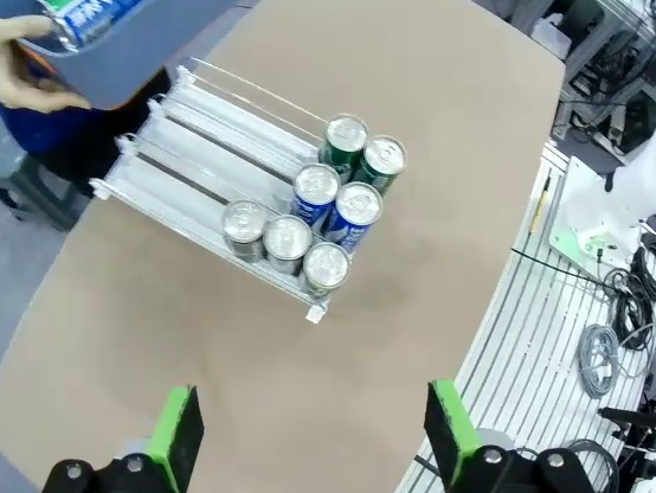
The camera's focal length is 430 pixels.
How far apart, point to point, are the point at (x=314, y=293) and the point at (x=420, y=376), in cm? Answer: 20.1 centimetres.
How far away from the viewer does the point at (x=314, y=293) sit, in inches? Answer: 21.2 inches.
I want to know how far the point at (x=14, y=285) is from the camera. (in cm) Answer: 130.5 centimetres.
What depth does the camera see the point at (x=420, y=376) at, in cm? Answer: 58.2 centimetres.
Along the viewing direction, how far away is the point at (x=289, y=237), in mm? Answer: 475 millimetres.
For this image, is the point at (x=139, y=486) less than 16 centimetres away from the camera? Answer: Yes.
